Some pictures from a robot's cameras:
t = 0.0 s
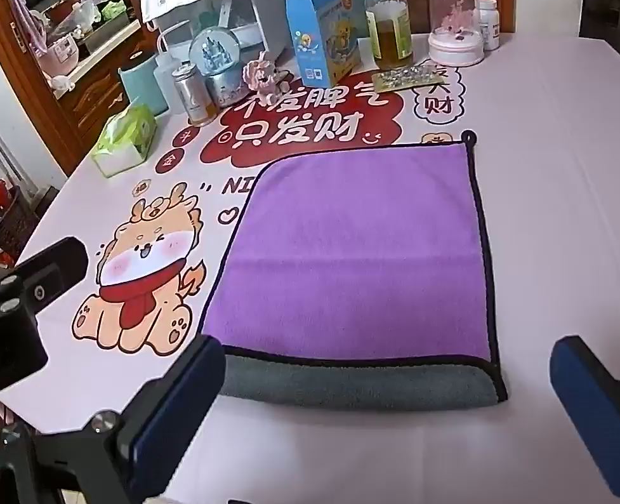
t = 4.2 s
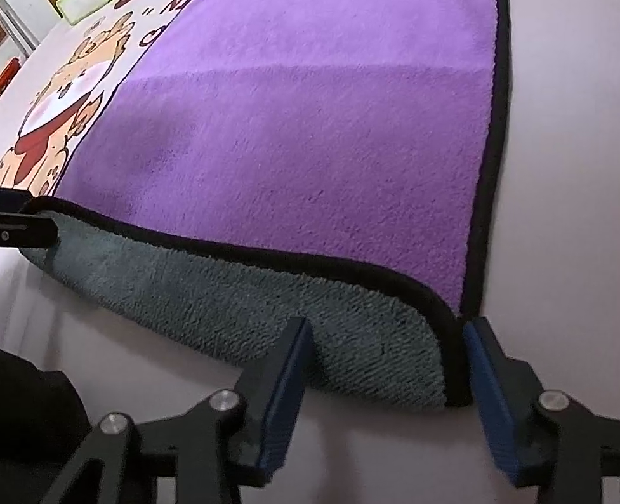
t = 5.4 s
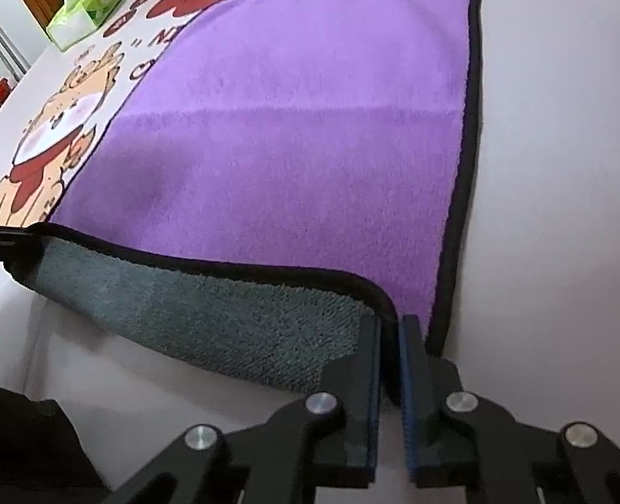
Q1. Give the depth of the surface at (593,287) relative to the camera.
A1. 132 mm.

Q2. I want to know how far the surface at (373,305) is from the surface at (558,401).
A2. 83 mm.

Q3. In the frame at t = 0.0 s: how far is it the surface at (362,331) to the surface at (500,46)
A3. 641 mm.

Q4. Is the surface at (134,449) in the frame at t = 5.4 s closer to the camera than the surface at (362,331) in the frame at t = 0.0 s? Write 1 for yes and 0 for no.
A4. 1

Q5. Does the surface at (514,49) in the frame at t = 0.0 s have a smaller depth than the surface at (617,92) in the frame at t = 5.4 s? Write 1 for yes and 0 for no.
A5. 0

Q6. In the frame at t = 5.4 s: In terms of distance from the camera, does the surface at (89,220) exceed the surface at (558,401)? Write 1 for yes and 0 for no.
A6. 1

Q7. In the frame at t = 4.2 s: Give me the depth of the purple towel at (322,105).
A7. 187 mm.

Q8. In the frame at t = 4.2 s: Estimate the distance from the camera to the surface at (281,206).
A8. 170 mm.

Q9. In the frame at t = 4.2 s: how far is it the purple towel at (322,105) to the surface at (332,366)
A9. 128 mm.

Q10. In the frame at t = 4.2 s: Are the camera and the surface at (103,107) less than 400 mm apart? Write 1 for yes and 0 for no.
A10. 1

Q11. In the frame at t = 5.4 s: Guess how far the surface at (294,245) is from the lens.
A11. 183 mm.

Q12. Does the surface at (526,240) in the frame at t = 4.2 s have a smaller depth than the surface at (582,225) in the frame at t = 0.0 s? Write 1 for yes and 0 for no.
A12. 1

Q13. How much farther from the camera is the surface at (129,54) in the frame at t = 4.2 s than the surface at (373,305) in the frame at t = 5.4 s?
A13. 186 mm.

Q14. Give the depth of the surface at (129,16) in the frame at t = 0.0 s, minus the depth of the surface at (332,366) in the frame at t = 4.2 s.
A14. 1566 mm.

